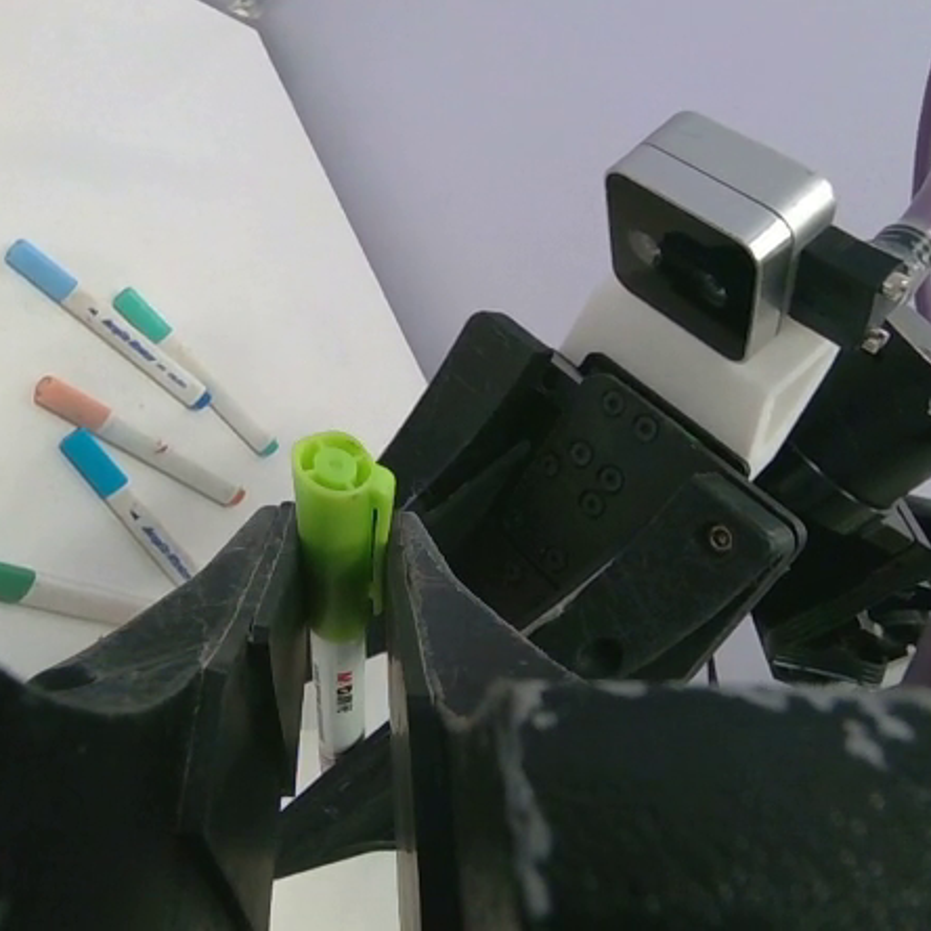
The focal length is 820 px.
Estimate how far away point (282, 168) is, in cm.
66.9
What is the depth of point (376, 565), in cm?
11.1
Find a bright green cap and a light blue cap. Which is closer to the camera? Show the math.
Bright green cap: at (133, 307), depth ≈ 41.4 cm
Light blue cap: at (24, 258), depth ≈ 35.9 cm
Depths: 35.9 < 41.4
Closer to the camera: light blue cap
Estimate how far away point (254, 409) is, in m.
0.48
